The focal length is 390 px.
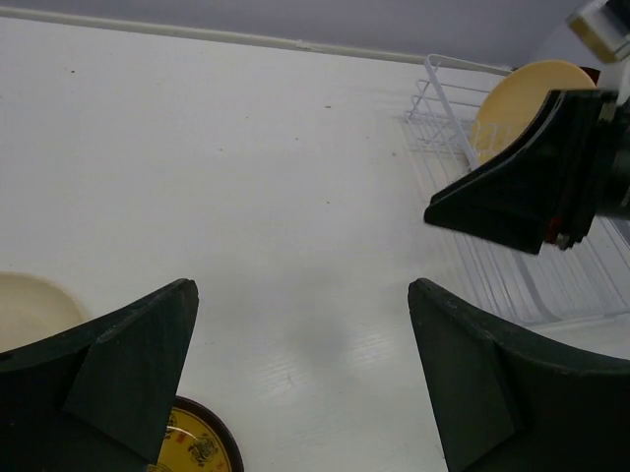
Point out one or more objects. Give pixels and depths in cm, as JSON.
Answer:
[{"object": "amber plate", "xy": [198, 445], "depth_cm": 32.1}]

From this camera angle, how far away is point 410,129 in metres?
0.634

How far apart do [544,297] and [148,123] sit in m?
0.584

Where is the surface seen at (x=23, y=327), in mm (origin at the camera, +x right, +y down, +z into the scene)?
(-247, 72, 319)

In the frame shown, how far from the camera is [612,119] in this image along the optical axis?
20.6 cm

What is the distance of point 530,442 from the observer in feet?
0.222

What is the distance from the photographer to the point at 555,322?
533 millimetres

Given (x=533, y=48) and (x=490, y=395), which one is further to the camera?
(x=533, y=48)

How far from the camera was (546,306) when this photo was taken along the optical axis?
54.1cm

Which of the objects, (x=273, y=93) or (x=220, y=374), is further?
(x=273, y=93)

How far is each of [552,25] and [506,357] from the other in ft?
3.285

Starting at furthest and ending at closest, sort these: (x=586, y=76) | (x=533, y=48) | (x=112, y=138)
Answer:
(x=533, y=48)
(x=586, y=76)
(x=112, y=138)

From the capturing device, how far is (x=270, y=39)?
638 millimetres

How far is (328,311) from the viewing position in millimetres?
426

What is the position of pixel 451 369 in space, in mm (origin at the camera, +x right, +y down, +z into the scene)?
(37, 35, 105)

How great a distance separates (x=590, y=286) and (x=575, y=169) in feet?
1.563

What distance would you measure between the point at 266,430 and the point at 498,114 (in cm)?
55.5

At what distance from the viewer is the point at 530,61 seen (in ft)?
2.926
